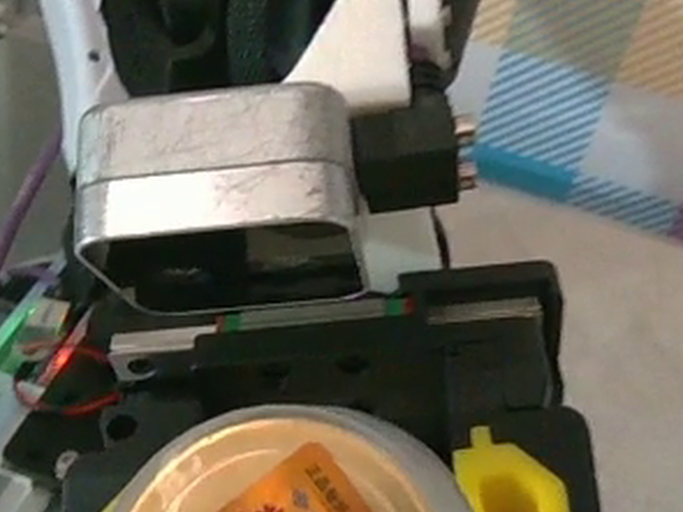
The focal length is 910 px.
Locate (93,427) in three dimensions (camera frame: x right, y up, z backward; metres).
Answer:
(-0.124, -0.086, -0.463)

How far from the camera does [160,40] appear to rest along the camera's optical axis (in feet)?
0.926

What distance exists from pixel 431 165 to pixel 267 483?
0.063m

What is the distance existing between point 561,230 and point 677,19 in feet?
0.553

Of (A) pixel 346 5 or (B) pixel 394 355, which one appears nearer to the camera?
(A) pixel 346 5

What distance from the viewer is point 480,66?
69.5cm

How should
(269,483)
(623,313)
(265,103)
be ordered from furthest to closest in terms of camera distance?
(623,313) → (265,103) → (269,483)

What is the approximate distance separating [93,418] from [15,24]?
0.409 meters

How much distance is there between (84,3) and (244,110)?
0.970 ft

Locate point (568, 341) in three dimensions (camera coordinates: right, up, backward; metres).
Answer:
(0.144, -0.054, -0.572)

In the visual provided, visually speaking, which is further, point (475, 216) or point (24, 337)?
point (475, 216)

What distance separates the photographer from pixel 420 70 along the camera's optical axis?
0.149 meters

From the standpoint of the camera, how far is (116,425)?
182 mm

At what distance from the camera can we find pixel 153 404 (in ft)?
0.597

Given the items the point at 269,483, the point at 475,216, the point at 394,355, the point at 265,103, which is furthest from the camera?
the point at 475,216

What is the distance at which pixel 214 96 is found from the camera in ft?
0.442

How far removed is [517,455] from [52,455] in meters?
0.339

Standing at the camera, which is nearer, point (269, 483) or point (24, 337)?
point (269, 483)

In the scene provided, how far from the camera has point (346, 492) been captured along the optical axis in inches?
3.77

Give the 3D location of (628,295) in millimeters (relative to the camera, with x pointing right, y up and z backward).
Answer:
(195, -27, -612)

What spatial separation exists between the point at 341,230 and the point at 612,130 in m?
0.610

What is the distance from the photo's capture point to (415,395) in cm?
18.8

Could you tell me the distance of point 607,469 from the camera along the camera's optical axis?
1.654 ft
